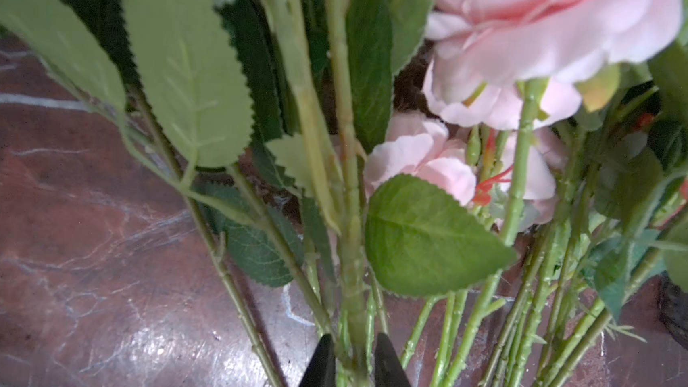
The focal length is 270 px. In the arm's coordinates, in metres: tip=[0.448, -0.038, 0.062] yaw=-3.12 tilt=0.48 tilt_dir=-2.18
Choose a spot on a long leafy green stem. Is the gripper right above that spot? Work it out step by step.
Long leafy green stem: at (257, 341)
Spot straight below the gripper: (352, 351)
Gap right in the picture: about -0.032 m
Gap up in the picture: about -0.021 m, after correcting for the viewing angle (in raw pixels, the point is above the landing spot)
Picture right, in the arm's axes = (cos(yaw), sin(yaw)) = (cos(-3.12), sin(-3.12)) = (-1.000, -0.022)
Picture up, in the arm's axes = (-sin(yaw), cos(yaw)) = (0.022, -1.000)
Move = gap right * picture right + gap up * picture up = -0.032 * (-1.000, -0.022) + (-0.021) * (0.022, -1.000) = (0.032, 0.022) m
Target = tip + move = (0.448, -0.038) + (0.032, 0.022) = (0.480, -0.016) m
Distance to move = sqrt(0.032^2 + 0.022^2) = 0.039 m
Lined up (within 0.02 m)? 0.039 >= 0.02, so no
